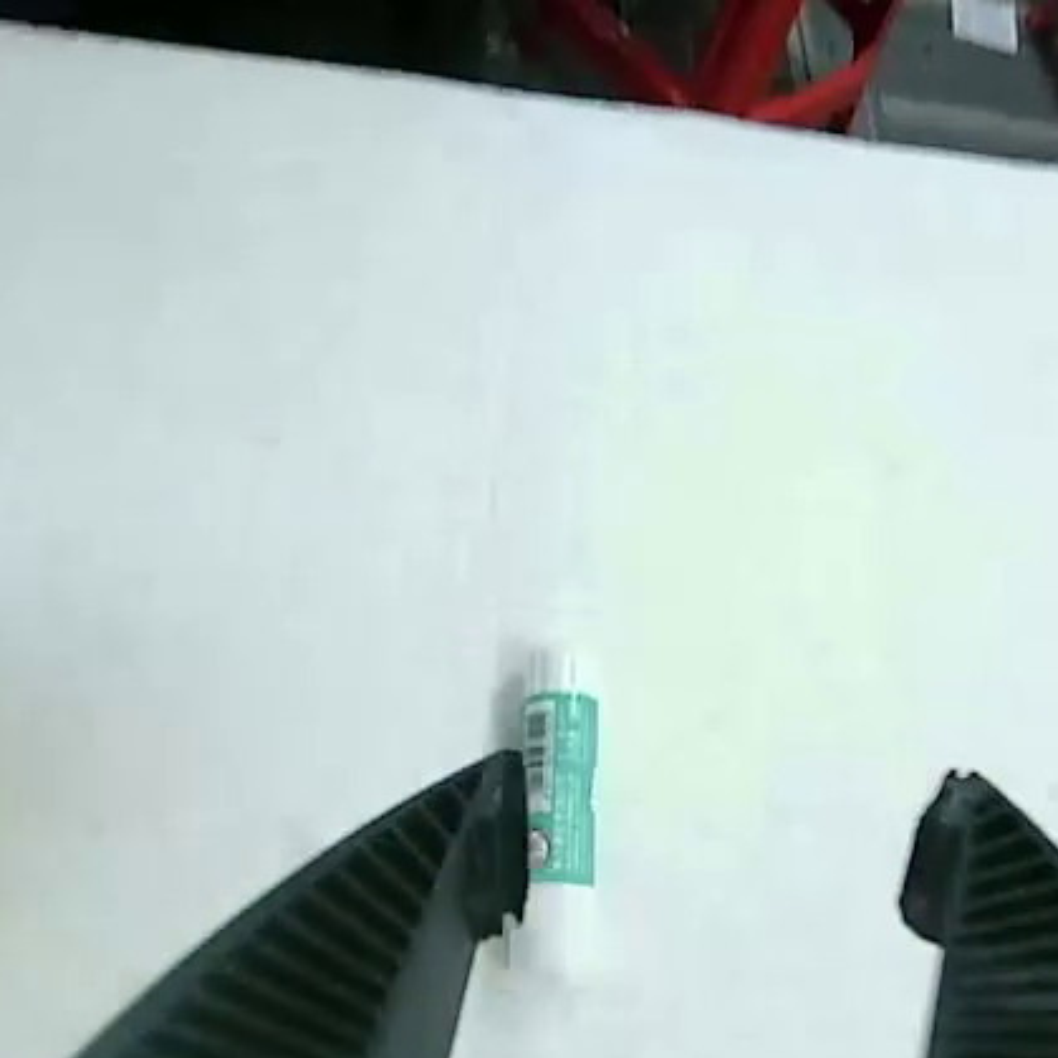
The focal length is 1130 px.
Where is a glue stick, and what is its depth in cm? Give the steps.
Pixel: (564, 811)
Edges: (556, 975), (563, 652)
Apparent span = sqrt((563 - 556)^2 + (975 - 652)^2) = 323 px
Actual span ≈ 8.6 cm
Depth = focal length * actual span / apparent span = 1130 * 8.6 / 323 = 30.1 cm
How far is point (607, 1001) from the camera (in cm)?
29.9
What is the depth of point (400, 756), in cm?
30.9
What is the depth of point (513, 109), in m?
0.407
